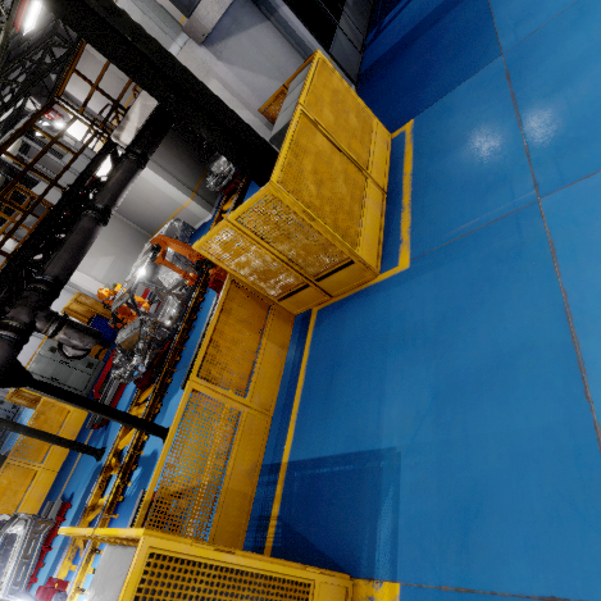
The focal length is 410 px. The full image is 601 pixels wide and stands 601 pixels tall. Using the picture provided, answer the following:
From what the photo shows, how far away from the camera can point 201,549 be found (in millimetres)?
3260

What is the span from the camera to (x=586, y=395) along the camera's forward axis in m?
3.30

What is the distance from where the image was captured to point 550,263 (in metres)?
4.19

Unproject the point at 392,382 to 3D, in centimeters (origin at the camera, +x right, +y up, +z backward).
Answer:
(117, -102, -504)

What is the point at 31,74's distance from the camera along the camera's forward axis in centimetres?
2244

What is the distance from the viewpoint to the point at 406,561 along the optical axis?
3772 mm

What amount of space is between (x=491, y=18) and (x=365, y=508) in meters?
9.38

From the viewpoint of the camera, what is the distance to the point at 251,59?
9678mm

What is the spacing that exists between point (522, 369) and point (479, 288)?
3.99 feet

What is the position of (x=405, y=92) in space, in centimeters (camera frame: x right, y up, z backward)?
(247, 482, -929)

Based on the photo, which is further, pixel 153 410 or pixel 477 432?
pixel 153 410

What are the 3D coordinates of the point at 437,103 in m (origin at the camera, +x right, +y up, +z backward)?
(2.74, 3.92, -7.89)

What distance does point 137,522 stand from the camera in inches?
192

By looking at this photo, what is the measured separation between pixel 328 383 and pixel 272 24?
390 inches

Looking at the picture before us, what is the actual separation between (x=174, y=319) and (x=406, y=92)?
8.10 meters

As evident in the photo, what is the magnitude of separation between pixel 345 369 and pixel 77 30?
528cm

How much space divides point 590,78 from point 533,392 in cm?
442

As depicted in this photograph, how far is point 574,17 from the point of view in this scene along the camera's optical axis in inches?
238

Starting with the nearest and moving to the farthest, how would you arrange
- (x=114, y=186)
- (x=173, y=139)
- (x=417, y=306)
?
1. (x=417, y=306)
2. (x=114, y=186)
3. (x=173, y=139)

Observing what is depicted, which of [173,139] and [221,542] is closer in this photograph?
[221,542]

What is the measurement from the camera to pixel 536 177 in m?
4.96

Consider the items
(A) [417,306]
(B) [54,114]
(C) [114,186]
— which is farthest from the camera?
(B) [54,114]

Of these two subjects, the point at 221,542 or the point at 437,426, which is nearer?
the point at 437,426
